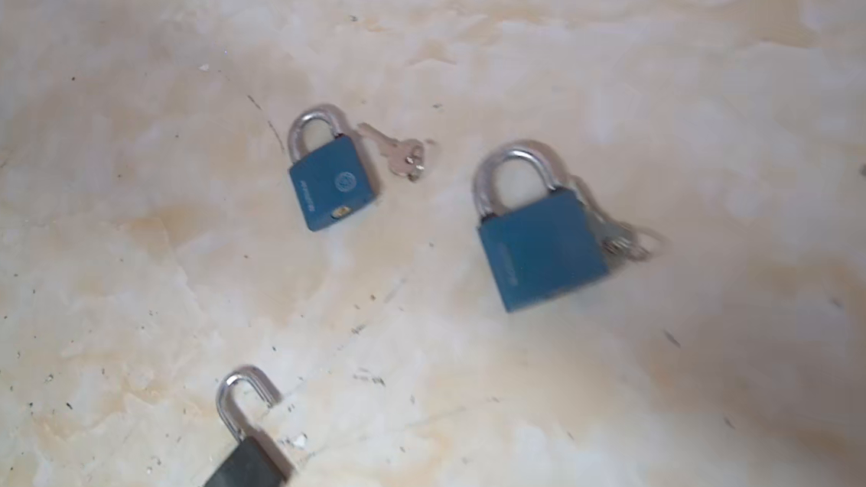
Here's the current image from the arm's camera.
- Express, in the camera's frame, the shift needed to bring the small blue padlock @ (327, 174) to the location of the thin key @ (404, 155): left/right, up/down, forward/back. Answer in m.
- Right: 0.039 metres, up: 0.010 metres and forward: 0.004 metres
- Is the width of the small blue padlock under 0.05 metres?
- Yes
